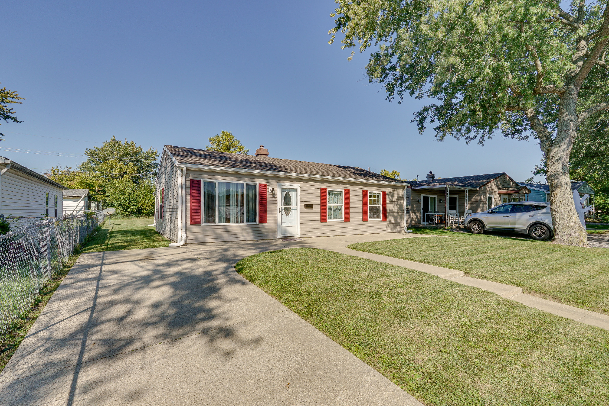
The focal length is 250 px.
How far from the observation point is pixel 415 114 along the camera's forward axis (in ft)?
46.1

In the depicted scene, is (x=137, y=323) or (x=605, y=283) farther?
(x=605, y=283)

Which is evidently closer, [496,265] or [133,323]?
[133,323]

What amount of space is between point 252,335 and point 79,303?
272cm

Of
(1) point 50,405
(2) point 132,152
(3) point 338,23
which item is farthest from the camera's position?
(2) point 132,152

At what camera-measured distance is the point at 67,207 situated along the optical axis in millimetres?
24625

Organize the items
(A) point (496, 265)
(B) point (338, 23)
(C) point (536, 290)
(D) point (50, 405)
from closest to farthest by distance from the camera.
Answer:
(D) point (50, 405), (C) point (536, 290), (A) point (496, 265), (B) point (338, 23)

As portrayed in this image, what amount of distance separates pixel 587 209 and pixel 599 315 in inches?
1179

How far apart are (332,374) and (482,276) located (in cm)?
425

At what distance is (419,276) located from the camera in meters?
4.38

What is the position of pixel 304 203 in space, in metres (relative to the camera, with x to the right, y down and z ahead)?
(0.01, 0.02, 10.73)

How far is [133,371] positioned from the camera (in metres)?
2.05

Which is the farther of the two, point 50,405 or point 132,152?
point 132,152

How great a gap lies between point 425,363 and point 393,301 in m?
1.22

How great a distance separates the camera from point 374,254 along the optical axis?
667cm

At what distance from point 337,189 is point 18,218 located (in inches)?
418

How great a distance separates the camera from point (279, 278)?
14.3 feet

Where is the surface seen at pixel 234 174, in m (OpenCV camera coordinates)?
(-2.58, -1.05, 9.12)

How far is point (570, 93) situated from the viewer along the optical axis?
880cm

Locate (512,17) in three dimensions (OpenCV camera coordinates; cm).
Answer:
(660, -589, 780)

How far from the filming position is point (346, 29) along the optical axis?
9.59 meters

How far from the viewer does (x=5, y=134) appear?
45.4 feet

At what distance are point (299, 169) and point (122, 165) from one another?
36.6 m
